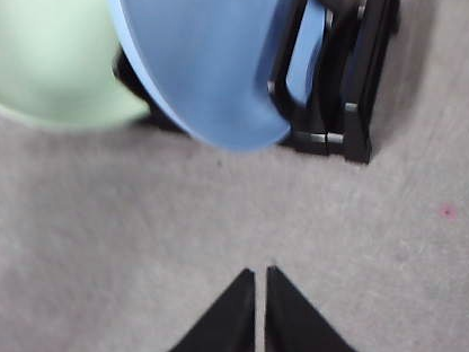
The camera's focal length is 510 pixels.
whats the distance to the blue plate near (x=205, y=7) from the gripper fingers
Around 21cm.

